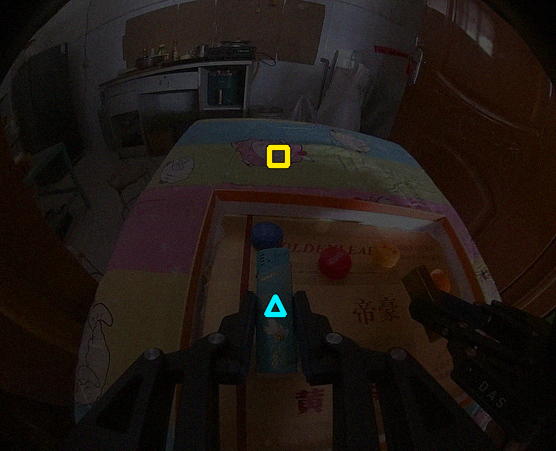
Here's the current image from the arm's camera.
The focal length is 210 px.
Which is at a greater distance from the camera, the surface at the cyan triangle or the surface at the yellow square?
The surface at the yellow square.
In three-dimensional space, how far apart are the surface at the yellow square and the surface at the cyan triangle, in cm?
Around 26.6 centimeters.
